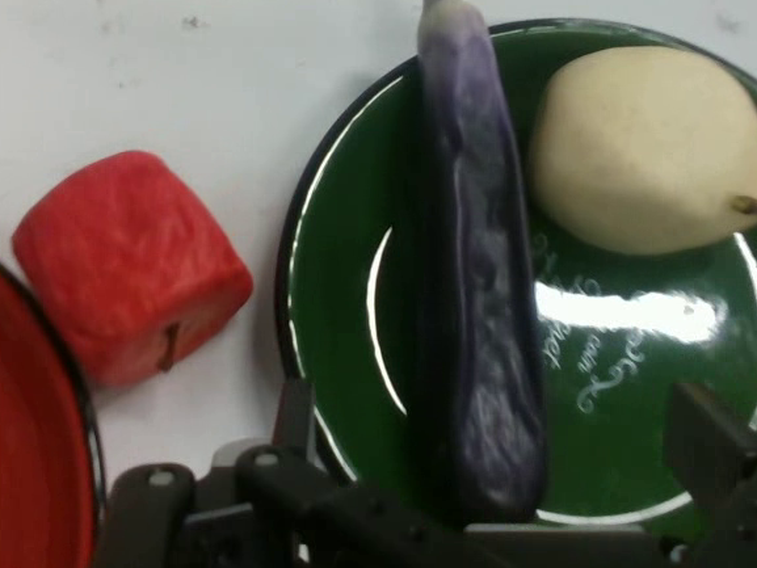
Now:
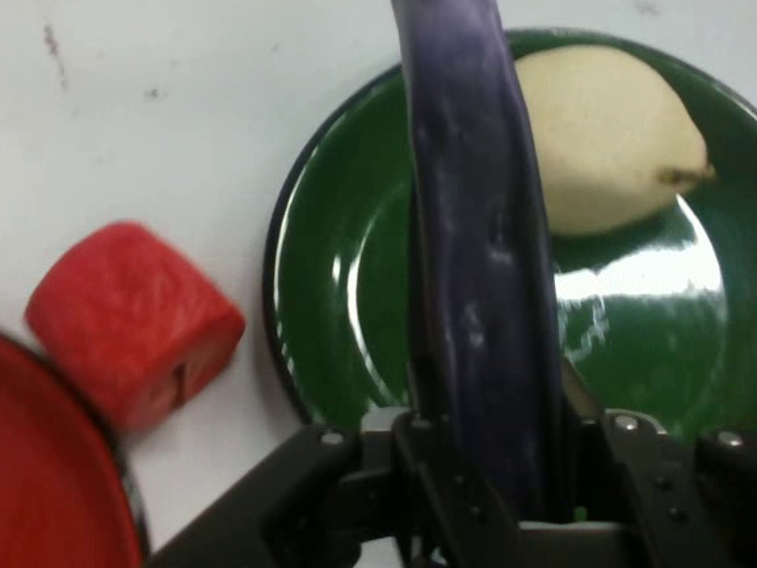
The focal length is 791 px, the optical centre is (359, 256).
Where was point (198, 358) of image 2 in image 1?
[197, 317]
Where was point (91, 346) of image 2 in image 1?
[82, 283]
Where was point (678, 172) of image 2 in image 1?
[752, 202]
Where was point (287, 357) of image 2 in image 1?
[293, 332]
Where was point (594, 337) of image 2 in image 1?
[626, 369]
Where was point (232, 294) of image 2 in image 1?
[245, 254]
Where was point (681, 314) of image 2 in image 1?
[722, 359]
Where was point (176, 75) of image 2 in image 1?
[219, 9]
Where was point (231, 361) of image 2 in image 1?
[229, 326]
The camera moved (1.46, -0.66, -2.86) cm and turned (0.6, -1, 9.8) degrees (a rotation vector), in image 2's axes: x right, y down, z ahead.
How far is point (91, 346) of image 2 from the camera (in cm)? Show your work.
Match in image 1: (82, 283)
Lens distortion: small
Corrected for the turn = (82, 283) rotated by (-0.6, 1, -9.8) degrees = (106, 336)
Shift in x = 106 - 91 = 15 px
Pixels from centre = 106 - 359 = -253 px
Depth = (focal length · move right - pixels from centre · move ahead) / shift = (791 · 1.46 - (-253) · (-2.86)) / 15 = (1154.86 - 723.58) / 15 = 431.28 / 15 = 28.8 cm
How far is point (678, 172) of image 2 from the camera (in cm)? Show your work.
Match in image 1: (752, 202)
Lens distortion: small
Corrected for the turn = (752, 202) rotated by (-0.6, 1, -9.8) degrees = (754, 142)
Shift in x = 754 - 678 = 76 px
Pixels from centre = 754 - 359 = 395 px
Depth = (focal length · move right - pixels from centre · move ahead) / shift = (791 · 1.46 - 395 · (-2.86)) / 76 = (1154.86 - (-1129.7)) / 76 = 2284.56 / 76 = 30.1 cm
